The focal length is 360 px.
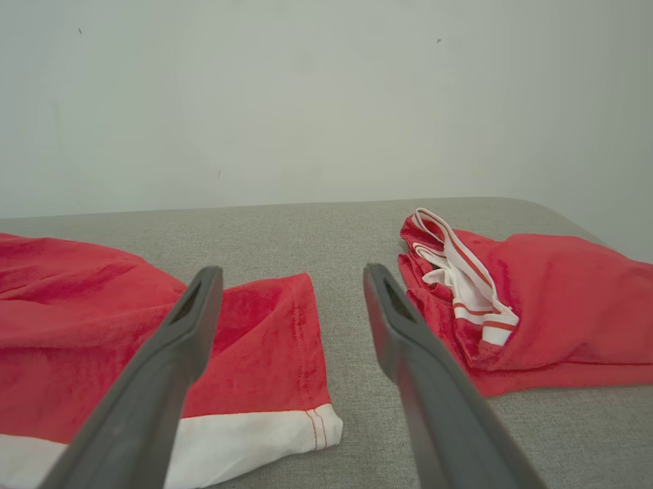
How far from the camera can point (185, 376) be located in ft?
0.25

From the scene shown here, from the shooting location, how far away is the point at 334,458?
189mm

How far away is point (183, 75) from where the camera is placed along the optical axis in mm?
551

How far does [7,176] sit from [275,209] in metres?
0.55

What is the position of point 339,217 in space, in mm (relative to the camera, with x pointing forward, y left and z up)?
(432, -15, 33)

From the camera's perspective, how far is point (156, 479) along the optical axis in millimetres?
61

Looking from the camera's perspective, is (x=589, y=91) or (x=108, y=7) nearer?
(x=108, y=7)

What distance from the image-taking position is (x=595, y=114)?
2.071 ft

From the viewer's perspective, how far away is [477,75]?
0.59 meters

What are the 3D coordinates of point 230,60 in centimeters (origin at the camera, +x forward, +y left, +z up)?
(54.7, 15.4, 29.4)

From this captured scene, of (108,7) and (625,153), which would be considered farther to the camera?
(625,153)

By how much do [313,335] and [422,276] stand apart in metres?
0.11

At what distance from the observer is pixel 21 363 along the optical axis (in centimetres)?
18.9

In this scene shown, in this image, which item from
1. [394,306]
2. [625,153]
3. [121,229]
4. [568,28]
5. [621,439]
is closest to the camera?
[394,306]

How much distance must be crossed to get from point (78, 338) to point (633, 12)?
84.3cm

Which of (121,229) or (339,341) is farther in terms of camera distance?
(121,229)

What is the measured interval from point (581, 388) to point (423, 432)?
0.22 metres

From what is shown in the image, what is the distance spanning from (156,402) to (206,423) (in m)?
0.14

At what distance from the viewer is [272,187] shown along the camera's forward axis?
2.133 ft

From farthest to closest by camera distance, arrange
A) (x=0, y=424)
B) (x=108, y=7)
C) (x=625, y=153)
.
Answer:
1. (x=625, y=153)
2. (x=108, y=7)
3. (x=0, y=424)

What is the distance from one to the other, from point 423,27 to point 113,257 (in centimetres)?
54.9

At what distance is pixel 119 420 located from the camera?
5.8cm

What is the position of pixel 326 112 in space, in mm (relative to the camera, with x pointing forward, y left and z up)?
(597, 1, 223)
